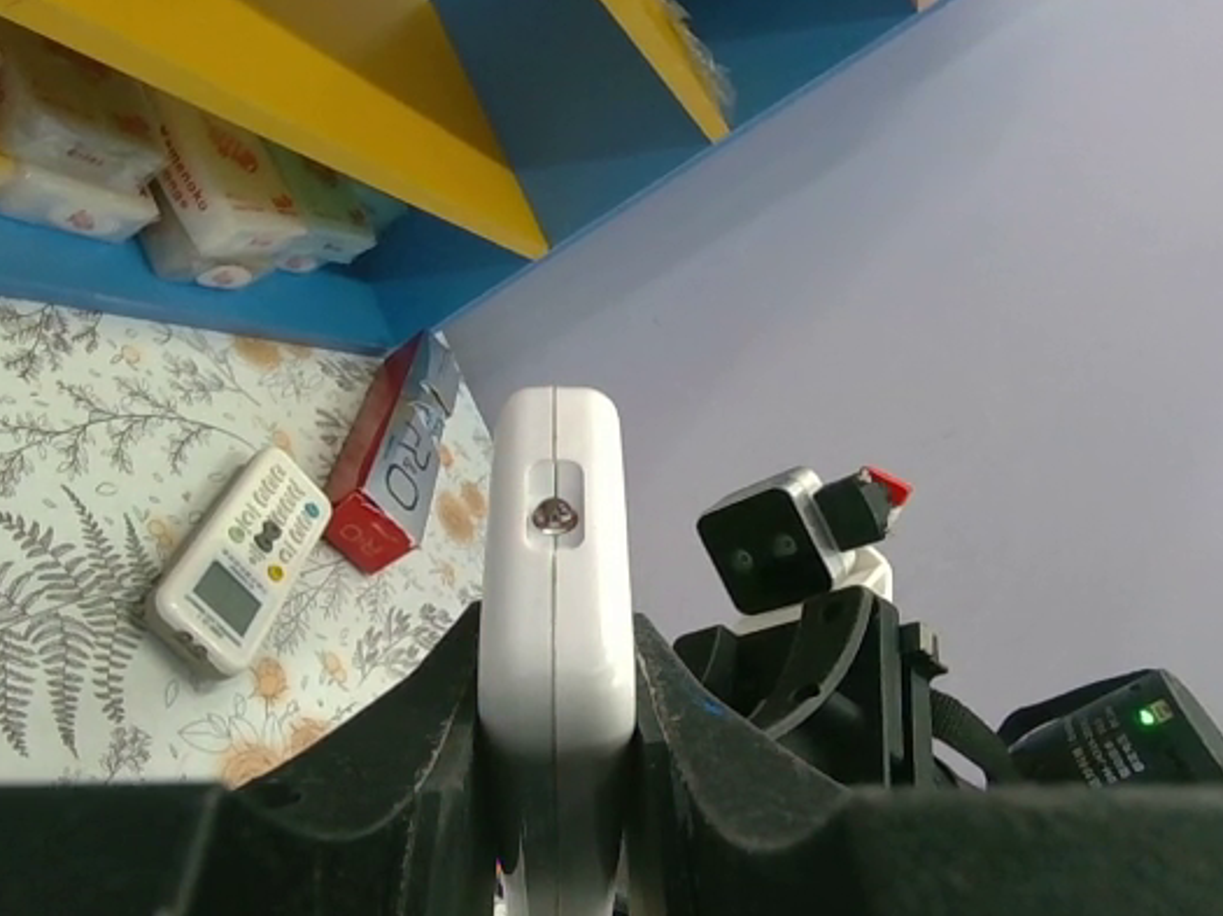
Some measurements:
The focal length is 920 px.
Input: Measure the width of the small white remote at <213, 604> from the image.
Output: 48 millimetres.
Input: Who is nearer to the camera, the small white remote at <213, 604> or the longer white remote at <555, 684>?
Output: The longer white remote.
Input: Length of the straight line joining the longer white remote at <555, 684> and the small white remote at <213, 604>?
Output: 319 millimetres.
